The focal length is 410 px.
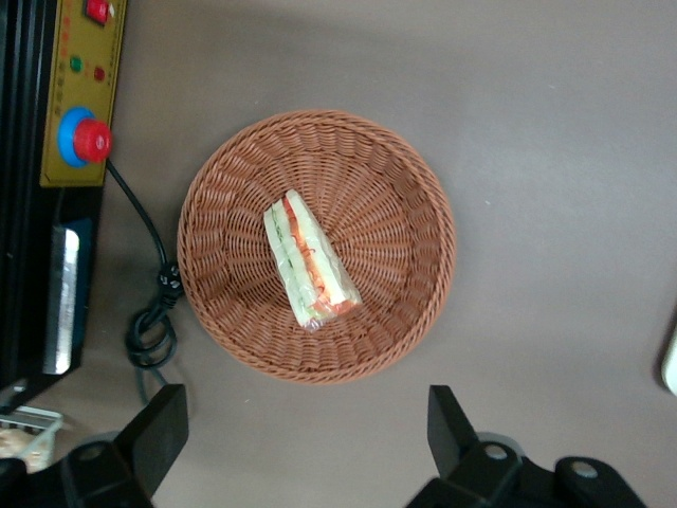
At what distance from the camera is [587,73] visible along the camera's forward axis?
0.445 metres

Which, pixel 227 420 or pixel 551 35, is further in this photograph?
pixel 227 420

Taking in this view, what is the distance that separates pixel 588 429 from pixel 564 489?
535 mm

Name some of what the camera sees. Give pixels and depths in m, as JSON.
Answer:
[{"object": "sandwich", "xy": [310, 260], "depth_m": 0.390}, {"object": "basket", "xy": [403, 191], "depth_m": 0.449}]

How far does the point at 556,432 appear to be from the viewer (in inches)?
20.69

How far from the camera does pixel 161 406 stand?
12.8cm

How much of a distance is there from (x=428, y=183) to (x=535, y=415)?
0.336 metres

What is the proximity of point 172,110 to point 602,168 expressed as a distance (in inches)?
19.32

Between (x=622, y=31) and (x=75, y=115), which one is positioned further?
(x=622, y=31)

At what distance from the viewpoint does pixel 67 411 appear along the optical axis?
0.532 meters

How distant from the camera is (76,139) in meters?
0.381

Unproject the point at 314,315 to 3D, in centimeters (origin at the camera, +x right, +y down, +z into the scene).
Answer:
(-2.4, 5.1, 36.9)

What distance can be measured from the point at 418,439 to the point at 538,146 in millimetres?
388

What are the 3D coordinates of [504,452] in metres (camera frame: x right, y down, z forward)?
(0.041, 0.048, 0.102)

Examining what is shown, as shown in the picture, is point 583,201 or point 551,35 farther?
point 583,201

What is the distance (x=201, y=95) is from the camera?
45.6cm

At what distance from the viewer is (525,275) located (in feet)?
1.602

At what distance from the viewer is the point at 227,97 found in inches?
17.95
